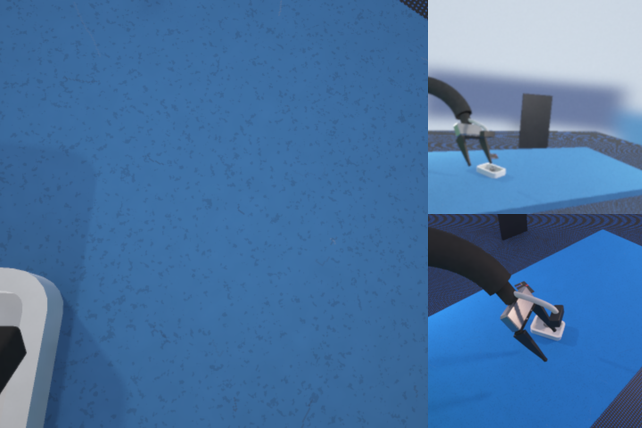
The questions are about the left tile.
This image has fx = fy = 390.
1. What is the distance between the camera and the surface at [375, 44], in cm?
21.2 centimeters
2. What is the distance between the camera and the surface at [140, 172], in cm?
17.8 centimeters
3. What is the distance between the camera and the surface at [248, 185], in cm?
18.2 centimeters
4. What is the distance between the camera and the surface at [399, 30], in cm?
21.6 centimeters
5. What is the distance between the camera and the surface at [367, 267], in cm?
17.8 centimeters
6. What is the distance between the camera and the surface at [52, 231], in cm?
16.8 centimeters
